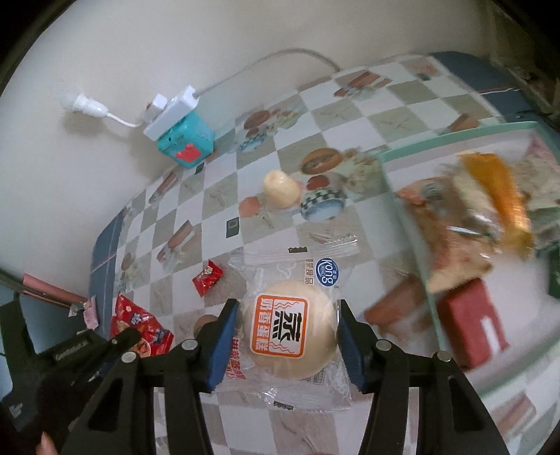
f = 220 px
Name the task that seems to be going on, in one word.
Sorting
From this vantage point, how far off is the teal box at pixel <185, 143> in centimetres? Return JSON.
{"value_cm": 30.9}
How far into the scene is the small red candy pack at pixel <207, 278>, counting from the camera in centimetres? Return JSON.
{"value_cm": 23.8}
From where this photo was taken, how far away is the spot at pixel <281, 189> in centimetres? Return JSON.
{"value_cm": 21.5}
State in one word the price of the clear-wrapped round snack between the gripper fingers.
Unknown
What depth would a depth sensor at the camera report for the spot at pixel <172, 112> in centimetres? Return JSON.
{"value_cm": 25.7}
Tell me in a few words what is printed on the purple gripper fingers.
The gripper fingers are black, not purple.
